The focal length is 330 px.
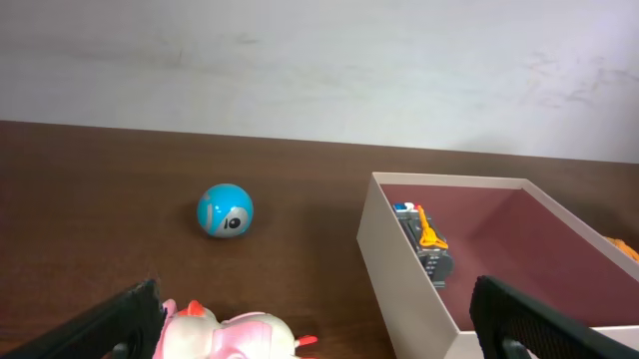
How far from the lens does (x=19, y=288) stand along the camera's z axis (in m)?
0.276

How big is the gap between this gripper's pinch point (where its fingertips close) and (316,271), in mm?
250

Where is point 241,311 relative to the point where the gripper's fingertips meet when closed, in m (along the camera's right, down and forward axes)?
(-0.069, 0.082, 0.189)

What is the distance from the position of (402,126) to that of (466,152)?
0.160 meters

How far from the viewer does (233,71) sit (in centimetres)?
54.8

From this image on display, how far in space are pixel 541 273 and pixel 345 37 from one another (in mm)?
441

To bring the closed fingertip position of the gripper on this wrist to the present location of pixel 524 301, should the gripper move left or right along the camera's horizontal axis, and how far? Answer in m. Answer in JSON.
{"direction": "right", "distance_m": 0.048}

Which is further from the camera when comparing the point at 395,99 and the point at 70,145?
the point at 395,99

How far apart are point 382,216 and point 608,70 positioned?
0.638m

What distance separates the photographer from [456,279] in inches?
13.83

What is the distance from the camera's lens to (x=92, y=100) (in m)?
0.542

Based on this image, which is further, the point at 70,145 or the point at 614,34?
the point at 614,34

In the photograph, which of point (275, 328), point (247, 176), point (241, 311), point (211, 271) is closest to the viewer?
point (275, 328)

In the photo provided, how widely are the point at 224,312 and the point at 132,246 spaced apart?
132 mm

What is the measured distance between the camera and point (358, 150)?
620mm

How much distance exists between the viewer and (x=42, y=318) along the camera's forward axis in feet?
0.839

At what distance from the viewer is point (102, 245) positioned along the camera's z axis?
1.079 feet

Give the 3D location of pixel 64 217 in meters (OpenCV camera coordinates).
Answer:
(-0.286, 0.042, 0.358)

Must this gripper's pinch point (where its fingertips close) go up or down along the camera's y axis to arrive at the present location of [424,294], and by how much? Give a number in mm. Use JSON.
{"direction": "down", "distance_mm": 53}

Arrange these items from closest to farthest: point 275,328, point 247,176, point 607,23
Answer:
1. point 275,328
2. point 247,176
3. point 607,23

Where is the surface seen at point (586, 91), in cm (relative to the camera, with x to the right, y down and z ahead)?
(53.7, -18.1, 64.7)

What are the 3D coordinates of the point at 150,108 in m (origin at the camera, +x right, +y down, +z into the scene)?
(-0.296, -0.126, 0.561)

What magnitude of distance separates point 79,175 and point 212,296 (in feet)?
0.941

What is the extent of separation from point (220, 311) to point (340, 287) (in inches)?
4.56

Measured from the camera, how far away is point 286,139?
620mm

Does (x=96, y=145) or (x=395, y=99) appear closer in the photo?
(x=96, y=145)

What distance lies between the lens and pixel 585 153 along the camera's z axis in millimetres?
725
